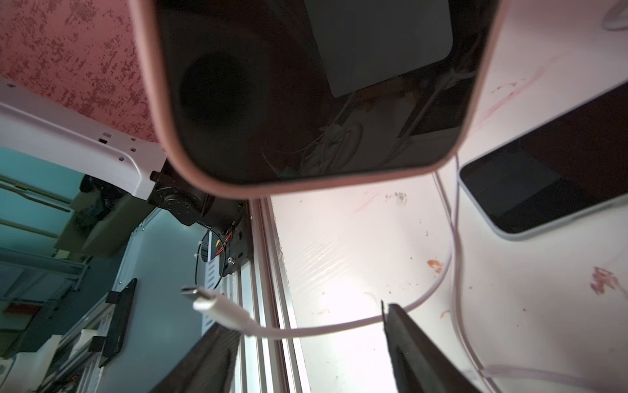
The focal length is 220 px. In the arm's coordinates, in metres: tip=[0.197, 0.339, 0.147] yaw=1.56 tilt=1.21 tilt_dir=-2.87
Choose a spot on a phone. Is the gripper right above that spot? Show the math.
Phone: at (554, 175)
Going straight down, the gripper lands at: (406, 345)
Error right in the image ≈ 0.137 m
Error up in the image ≈ 0.093 m
Image right, in the arm's axes = (cos(yaw), sin(yaw)) = (cos(1.56), sin(1.56)) = (0.011, 1.000)
Image up, in the arm's axes = (-sin(yaw), cos(yaw)) = (-1.000, 0.011)
Move = error right * image right + error up * image up = 0.137 * (0.011, 1.000) + 0.093 * (-1.000, 0.011) = (-0.091, 0.138) m
Goal = tip + move = (0.197, 0.339) + (-0.091, 0.138) = (0.106, 0.477) m
Distance to move = sqrt((-0.091)^2 + 0.138^2) = 0.165 m
Lined up (within 0.02 m)? 0.165 >= 0.02, so no
